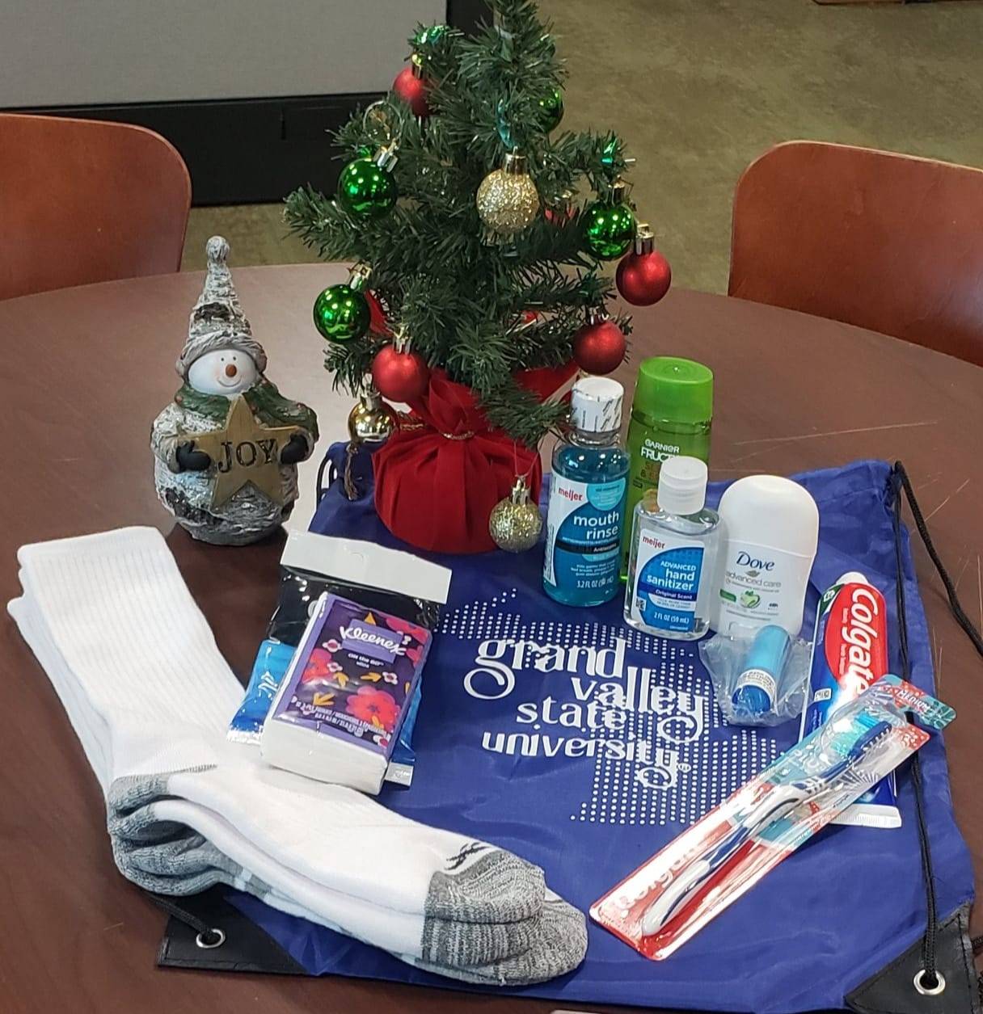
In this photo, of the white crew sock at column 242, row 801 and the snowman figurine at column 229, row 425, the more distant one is the snowman figurine.
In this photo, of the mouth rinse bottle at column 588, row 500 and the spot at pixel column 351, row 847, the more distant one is the mouth rinse bottle at column 588, row 500.
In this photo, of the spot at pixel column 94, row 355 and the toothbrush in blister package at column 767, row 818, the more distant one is the spot at pixel column 94, row 355.
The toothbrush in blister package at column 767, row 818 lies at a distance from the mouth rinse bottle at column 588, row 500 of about 20.3 centimeters.
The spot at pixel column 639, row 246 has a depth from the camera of 115.1 centimeters.
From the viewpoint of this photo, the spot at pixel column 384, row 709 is 103.7 centimeters away.
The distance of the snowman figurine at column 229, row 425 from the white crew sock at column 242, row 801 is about 25.9 centimeters.
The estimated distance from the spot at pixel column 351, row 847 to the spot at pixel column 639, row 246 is 39.0 centimeters.
